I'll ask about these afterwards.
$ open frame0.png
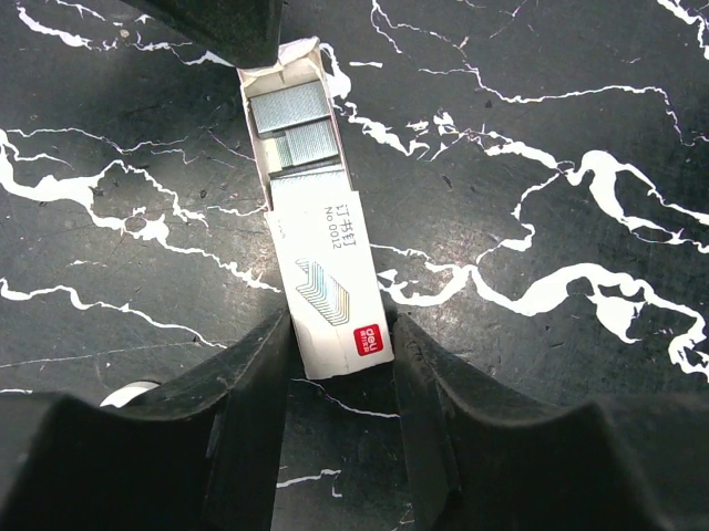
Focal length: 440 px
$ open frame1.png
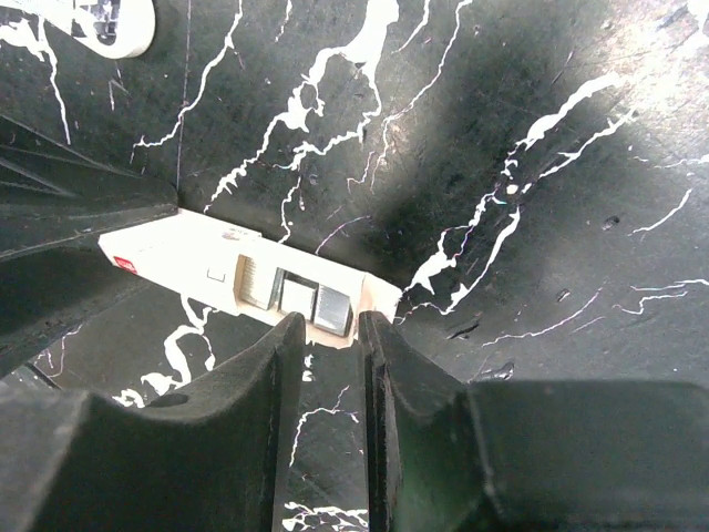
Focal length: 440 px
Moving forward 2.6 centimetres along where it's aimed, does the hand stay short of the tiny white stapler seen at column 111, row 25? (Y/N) Y.
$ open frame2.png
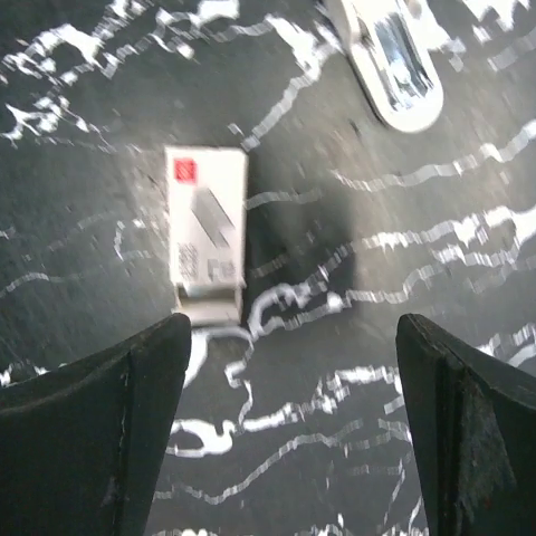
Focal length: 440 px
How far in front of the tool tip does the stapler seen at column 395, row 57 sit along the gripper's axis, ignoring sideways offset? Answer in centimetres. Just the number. 9.5
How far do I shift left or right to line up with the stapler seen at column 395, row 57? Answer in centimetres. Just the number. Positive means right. 4.1
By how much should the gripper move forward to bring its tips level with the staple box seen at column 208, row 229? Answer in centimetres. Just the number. 4.2
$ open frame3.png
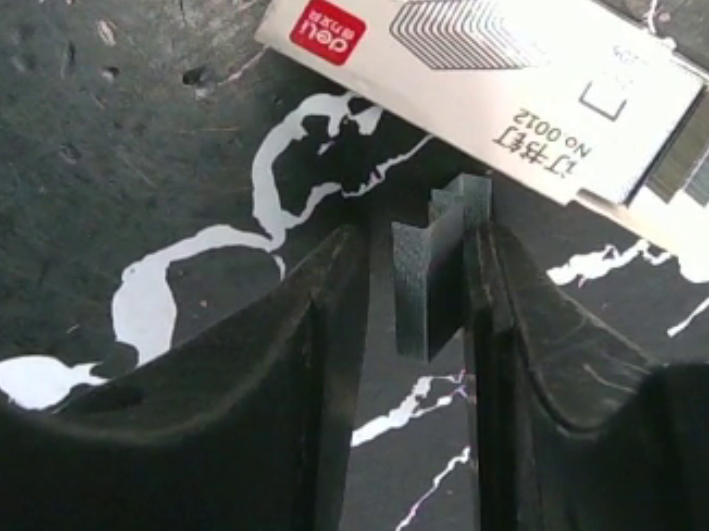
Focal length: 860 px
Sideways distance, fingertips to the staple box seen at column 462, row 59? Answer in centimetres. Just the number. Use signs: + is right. 0.8
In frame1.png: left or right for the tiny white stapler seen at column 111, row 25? left
